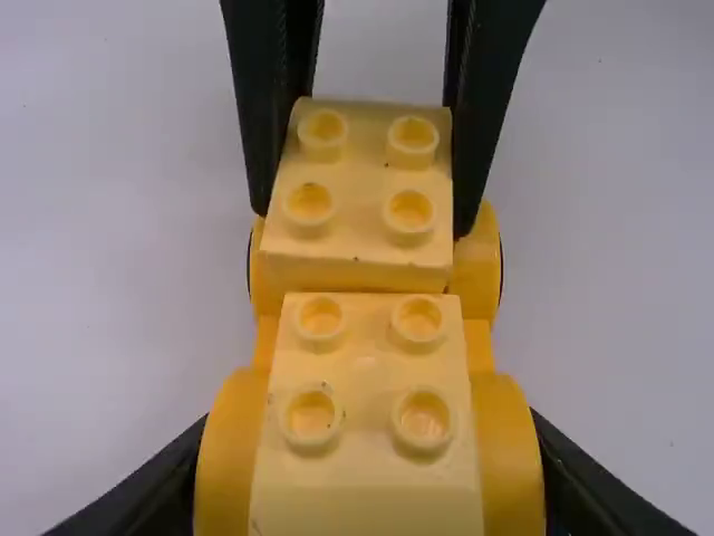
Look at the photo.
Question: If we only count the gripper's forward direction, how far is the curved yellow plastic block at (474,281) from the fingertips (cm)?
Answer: 1.3 centimetres

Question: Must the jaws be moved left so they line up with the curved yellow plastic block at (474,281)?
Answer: no

